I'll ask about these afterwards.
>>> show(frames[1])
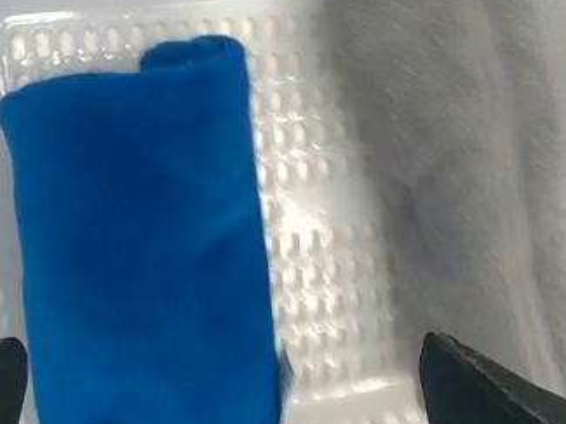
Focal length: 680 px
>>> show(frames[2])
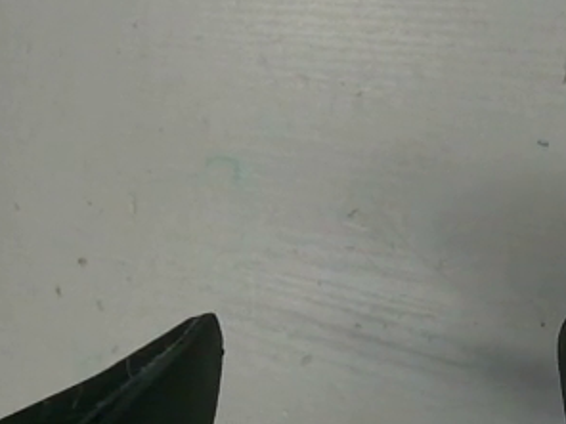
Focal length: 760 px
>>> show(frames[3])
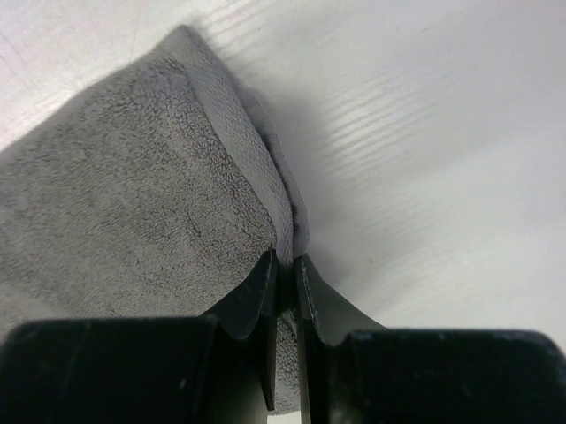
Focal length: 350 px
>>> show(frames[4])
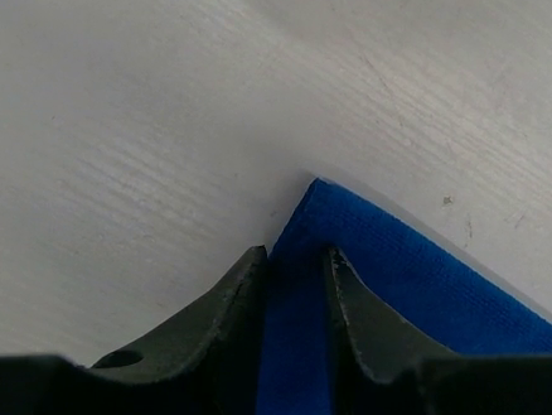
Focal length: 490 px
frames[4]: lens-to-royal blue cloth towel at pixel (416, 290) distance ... 16 centimetres
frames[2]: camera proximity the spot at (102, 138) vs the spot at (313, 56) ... the spot at (313, 56)
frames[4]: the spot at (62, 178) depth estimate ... 16 centimetres
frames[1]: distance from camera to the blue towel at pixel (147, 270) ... 22 centimetres
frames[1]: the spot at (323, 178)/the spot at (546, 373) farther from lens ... the spot at (323, 178)
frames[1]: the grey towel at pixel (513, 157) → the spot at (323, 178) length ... 9 centimetres
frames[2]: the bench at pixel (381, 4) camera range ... 21 centimetres
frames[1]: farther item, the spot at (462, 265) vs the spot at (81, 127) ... the spot at (462, 265)
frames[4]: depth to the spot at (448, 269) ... 16 centimetres
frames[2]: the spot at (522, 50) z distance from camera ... 19 centimetres
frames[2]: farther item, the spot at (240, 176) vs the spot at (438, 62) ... the spot at (240, 176)
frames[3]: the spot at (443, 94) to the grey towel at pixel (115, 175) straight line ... 15 centimetres
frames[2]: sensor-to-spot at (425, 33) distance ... 21 centimetres
